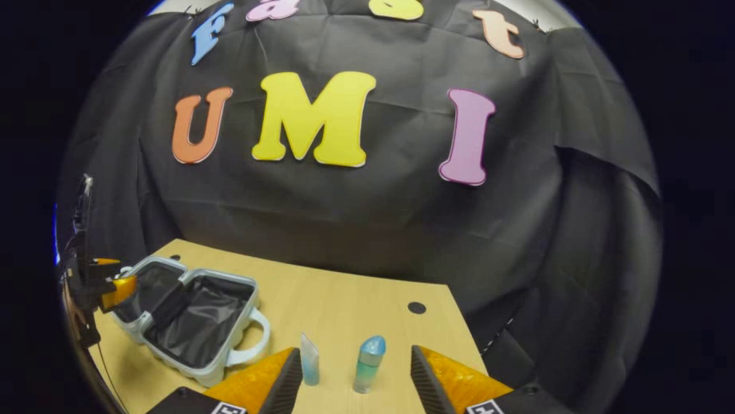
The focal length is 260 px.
Q: Please estimate how far the surface at x=312, y=400 lies from the suitcase at x=190, y=321. Use a full sentence.
A: The distance separating the surface at x=312, y=400 and the suitcase at x=190, y=321 is roughly 13.7 inches.
Q: Calculate the distance from the surface at x=286, y=276 to the surface at x=516, y=312. Use a full sentence.
A: The distance from the surface at x=286, y=276 to the surface at x=516, y=312 is 39.3 inches.
Q: For this image, determine the depth of the surface at x=413, y=407. Use a full sentence.
A: In camera coordinates, the surface at x=413, y=407 has a depth of 12.8 inches.
Q: distance camera the surface at x=286, y=276
Use a full sentence.
A: The z-distance from the camera to the surface at x=286, y=276 is 29.2 inches.
Q: Hey, which is nearer the camera, the surface at x=516, y=312 or the suitcase at x=190, y=321? Use a full sentence.
A: Checking the surface at x=516, y=312 against the suitcase at x=190, y=321, the one with less depth is the suitcase at x=190, y=321.
Q: Is the surface at x=555, y=147 in excess of 50 inches from the lens? Return a boolean.
A: false
Q: How far is the surface at x=312, y=400 from me, looking through this camera? Use a full sentence.
A: The surface at x=312, y=400 sits 12.4 inches from the camera.
